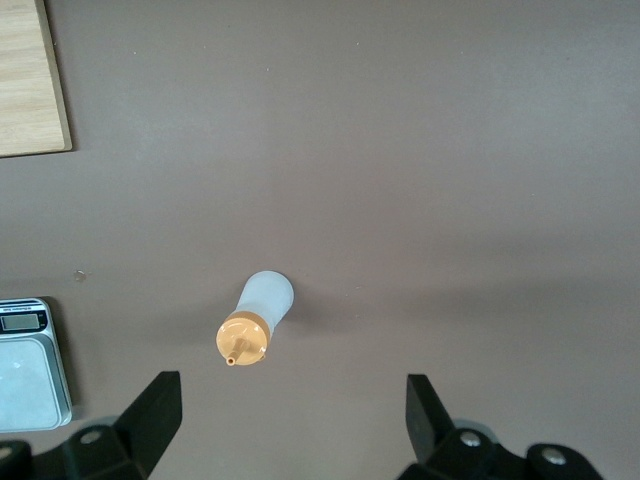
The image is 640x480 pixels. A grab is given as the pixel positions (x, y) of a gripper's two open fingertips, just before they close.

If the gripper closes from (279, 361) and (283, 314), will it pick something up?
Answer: No

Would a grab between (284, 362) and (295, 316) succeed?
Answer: No

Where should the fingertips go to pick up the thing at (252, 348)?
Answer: [[213, 339], [250, 370]]

